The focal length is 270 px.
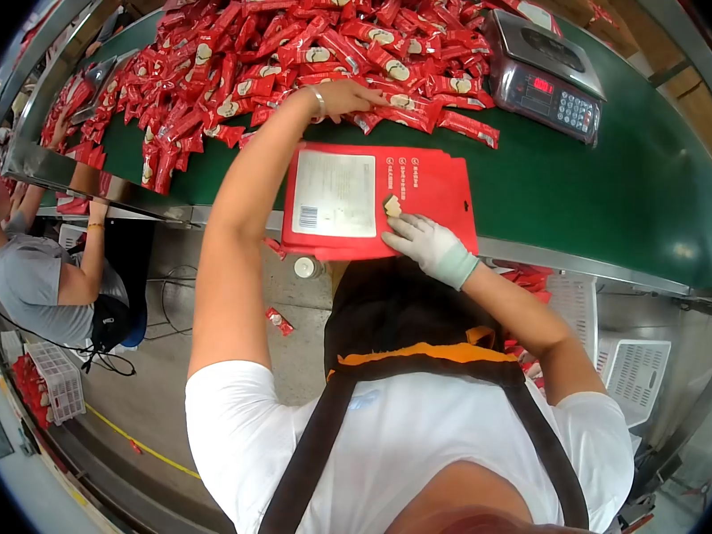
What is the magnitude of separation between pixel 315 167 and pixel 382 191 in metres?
0.13

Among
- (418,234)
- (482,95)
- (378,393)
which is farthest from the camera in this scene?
(482,95)

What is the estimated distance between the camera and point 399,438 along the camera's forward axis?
18.8cm

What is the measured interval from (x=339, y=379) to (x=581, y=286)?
3.242ft

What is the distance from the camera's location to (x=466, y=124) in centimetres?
47.6

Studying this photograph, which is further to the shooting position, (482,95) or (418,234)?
(482,95)

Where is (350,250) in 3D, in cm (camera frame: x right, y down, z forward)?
(-0.9, -2.9, 46.7)

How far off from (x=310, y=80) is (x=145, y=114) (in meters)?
0.52

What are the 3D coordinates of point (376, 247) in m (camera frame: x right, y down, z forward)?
(0.036, -0.033, 0.473)

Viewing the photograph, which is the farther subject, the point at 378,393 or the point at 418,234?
the point at 418,234

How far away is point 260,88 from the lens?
0.44m

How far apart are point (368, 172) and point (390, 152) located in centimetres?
6.1

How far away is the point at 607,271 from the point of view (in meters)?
0.48

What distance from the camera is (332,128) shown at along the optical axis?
50.7 cm

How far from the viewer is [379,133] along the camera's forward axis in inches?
19.46

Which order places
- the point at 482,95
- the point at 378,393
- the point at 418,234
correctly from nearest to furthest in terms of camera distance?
the point at 378,393
the point at 418,234
the point at 482,95

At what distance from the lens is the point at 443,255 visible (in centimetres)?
39.5

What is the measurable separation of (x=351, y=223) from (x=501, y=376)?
343 millimetres

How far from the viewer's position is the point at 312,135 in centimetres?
51.3

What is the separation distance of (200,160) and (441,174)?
526 mm

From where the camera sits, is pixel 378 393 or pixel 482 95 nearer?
pixel 378 393

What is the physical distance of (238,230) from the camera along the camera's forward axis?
28.8 cm

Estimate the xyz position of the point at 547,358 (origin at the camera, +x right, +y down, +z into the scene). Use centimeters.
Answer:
(29.1, 14.1, 32.6)
